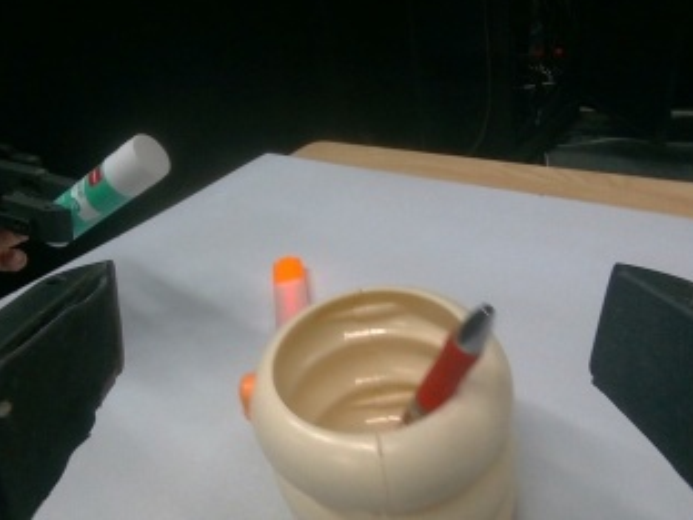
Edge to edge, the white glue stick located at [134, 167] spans 2.4 cm.
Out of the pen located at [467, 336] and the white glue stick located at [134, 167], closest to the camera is the pen.
